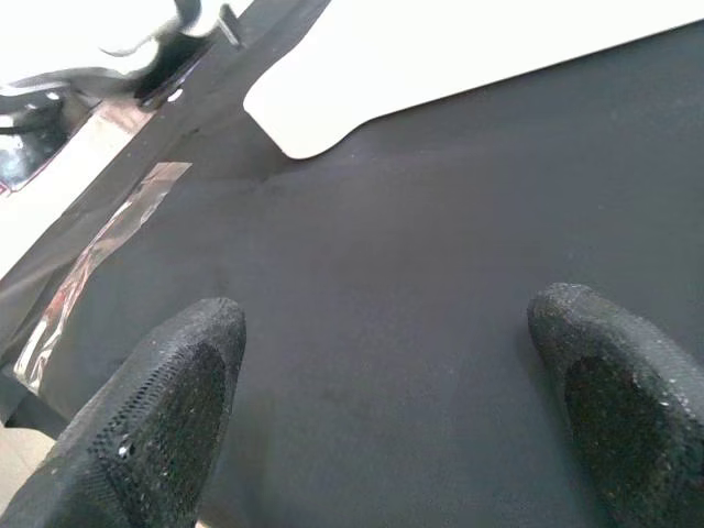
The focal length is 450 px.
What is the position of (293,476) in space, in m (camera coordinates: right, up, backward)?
(-0.018, -0.064, -0.130)

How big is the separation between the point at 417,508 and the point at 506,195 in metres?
0.101

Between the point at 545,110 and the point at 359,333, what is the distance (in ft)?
0.354

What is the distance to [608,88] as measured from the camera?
0.153m

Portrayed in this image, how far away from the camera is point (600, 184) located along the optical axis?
5.24 inches

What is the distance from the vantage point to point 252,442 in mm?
147

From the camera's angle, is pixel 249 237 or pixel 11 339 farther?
pixel 11 339

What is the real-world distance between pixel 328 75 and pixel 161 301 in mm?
157

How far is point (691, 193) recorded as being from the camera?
0.379 feet

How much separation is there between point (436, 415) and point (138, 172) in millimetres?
434

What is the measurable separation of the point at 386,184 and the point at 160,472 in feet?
0.510

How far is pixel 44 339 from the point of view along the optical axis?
318mm

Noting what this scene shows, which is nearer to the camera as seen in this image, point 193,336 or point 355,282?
point 193,336

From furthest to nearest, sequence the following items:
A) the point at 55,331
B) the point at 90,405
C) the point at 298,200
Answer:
the point at 55,331
the point at 298,200
the point at 90,405

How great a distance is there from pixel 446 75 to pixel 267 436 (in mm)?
173

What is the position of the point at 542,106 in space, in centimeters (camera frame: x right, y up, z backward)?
(7.2, 5.9, -16.7)

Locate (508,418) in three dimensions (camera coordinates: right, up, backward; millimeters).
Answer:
(36, -37, -103)

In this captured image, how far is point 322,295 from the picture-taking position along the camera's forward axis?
176mm

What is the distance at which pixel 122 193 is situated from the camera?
43.5 cm

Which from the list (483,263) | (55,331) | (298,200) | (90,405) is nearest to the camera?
(90,405)

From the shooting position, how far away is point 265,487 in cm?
13.3

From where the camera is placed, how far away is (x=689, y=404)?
5.8cm

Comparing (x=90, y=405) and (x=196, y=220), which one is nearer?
(x=90, y=405)
